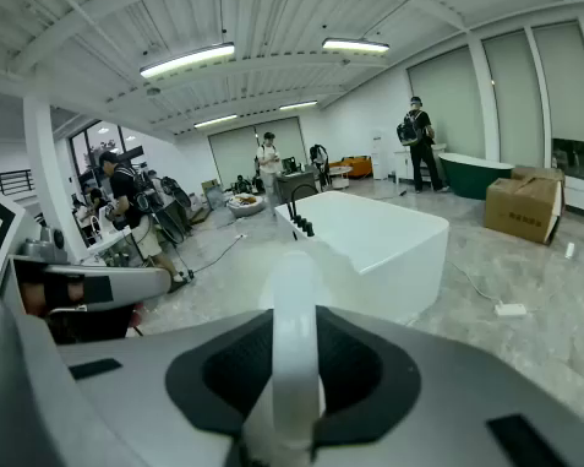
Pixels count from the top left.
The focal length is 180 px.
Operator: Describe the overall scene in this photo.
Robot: A bright, white-walled room with a glossy floor and strip lights on the ceiling holds a large white bathtub in the middle and a dark green one to the right. Several people stand around the room, some wearing backpacks, among boxes and equipment. Parts of the gripper fill the foreground.
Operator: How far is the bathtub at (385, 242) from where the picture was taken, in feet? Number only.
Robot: 4.5
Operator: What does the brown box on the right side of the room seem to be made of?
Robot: Cardboard
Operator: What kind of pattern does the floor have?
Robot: The floor is shiny and pale grey with a marble-like veined pattern.
